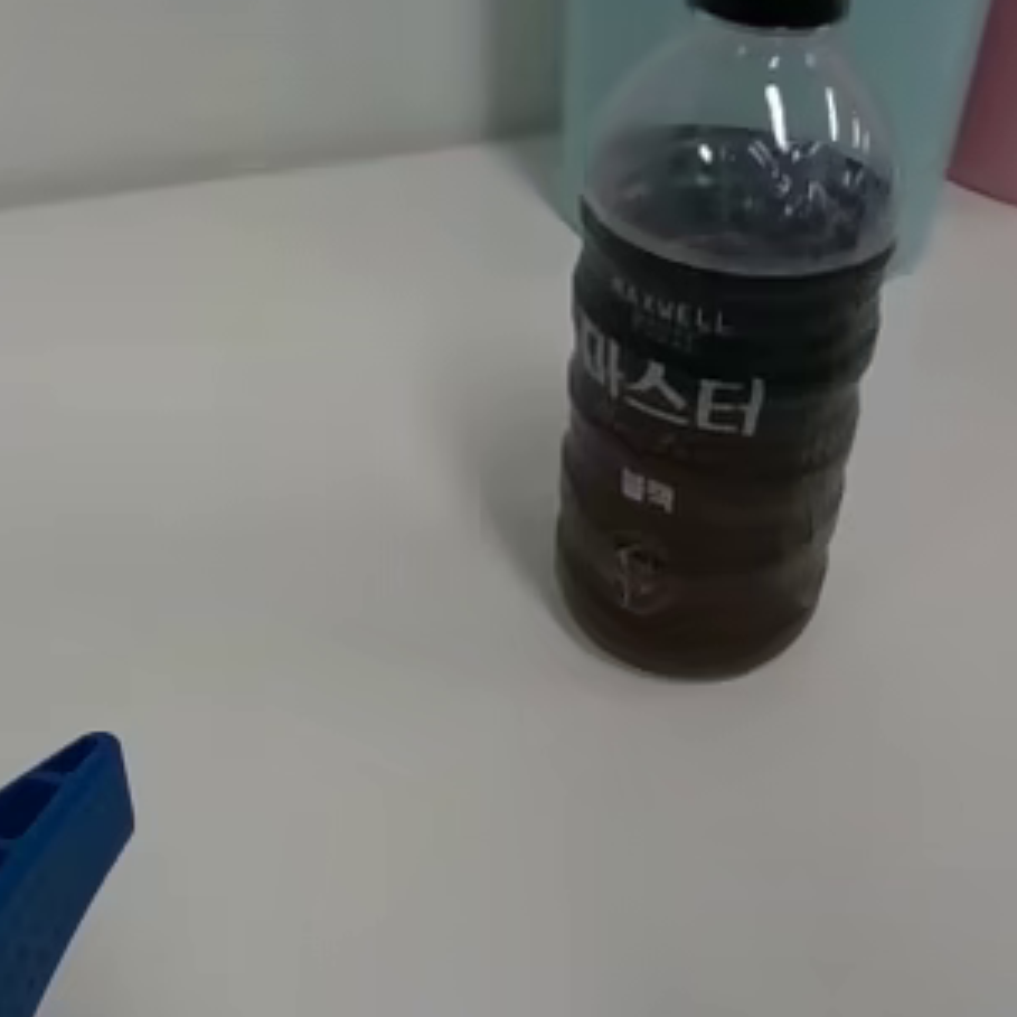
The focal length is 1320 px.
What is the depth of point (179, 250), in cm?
47.6
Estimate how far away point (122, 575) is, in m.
0.340
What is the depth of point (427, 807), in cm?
28.7
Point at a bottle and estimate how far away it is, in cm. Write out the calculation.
Position in the image: (740, 223)
Edge pixels: (583, 261), (878, 285)
Size in the image = √((878 − 583)² + (285 − 261)²) = 296 px
Actual size ≈ 6.1 cm
Depth = focal length × actual size ÷ size in the image = 1320 × 6.1 ÷ 296 = 27.2 cm
